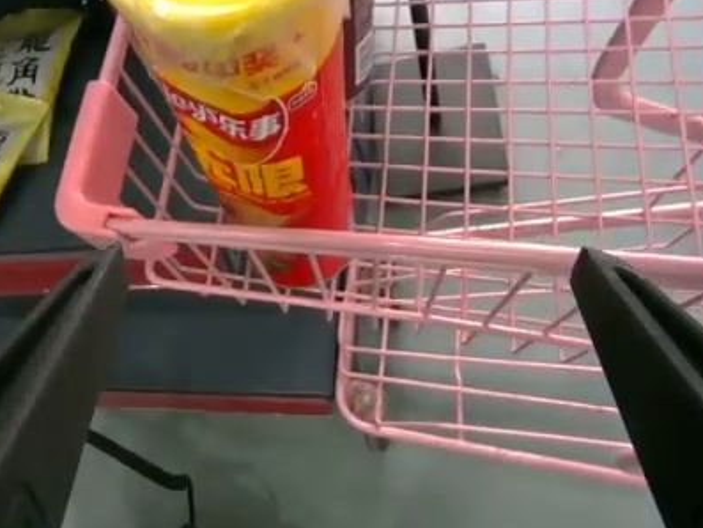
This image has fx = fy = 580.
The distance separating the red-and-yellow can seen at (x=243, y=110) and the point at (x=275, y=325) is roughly 27.1 inches.
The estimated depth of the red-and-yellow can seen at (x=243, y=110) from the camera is 7.1 inches.
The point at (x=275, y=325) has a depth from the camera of 33.5 inches.
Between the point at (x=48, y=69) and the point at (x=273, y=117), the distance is 19.4 inches.
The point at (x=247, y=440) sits 36.2 inches from the camera.
